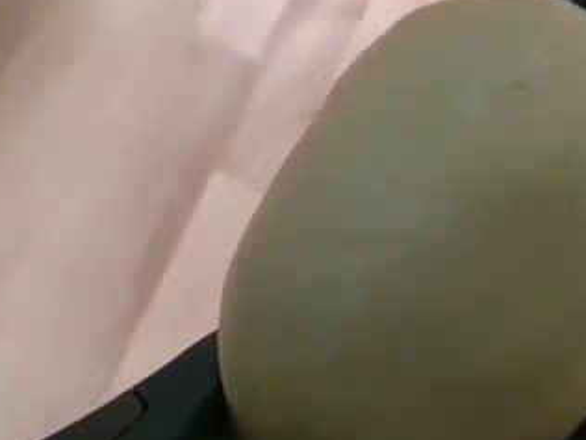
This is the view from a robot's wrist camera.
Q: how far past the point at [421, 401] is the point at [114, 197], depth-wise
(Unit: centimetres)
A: 25.1 centimeters
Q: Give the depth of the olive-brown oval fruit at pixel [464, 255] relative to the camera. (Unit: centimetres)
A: 6.1 centimeters
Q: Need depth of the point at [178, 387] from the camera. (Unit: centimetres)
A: 7.6 centimeters
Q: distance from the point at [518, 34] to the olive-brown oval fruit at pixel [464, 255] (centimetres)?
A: 2.4 centimeters
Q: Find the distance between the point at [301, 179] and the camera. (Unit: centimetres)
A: 7.0 centimeters
